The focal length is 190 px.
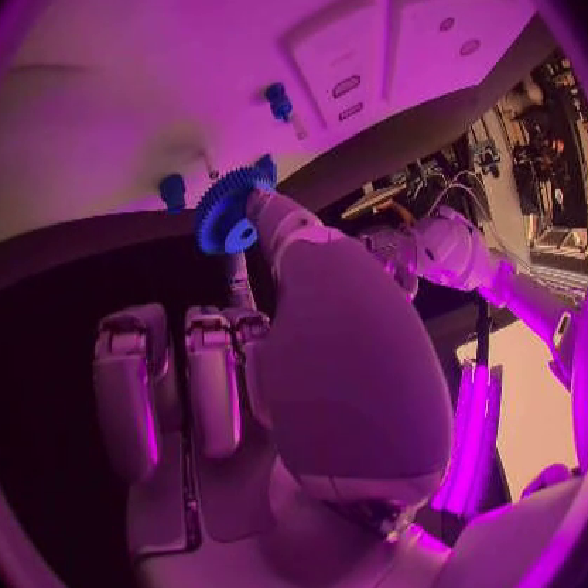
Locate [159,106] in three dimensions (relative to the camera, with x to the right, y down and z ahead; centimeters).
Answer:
(-7.1, -7.9, 6.6)

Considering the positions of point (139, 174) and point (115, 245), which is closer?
point (139, 174)

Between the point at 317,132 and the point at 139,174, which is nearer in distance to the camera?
the point at 139,174

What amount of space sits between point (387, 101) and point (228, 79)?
0.158m

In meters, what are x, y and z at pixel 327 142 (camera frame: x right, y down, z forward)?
(0.041, -0.145, 0.200)

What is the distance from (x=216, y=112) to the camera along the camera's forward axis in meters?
0.095

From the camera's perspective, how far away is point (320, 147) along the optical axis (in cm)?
20.7

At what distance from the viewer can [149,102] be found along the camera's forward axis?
0.060 metres

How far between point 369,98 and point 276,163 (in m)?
0.116

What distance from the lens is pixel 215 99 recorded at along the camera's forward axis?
8.5cm

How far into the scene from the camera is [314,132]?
16.9 cm

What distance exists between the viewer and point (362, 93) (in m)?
0.121

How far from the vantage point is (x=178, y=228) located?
24.1 cm

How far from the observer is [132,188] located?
0.347 ft

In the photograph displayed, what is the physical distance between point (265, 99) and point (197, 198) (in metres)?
0.118

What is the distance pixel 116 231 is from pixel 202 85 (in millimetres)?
166

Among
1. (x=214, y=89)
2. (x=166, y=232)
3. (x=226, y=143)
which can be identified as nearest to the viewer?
(x=214, y=89)
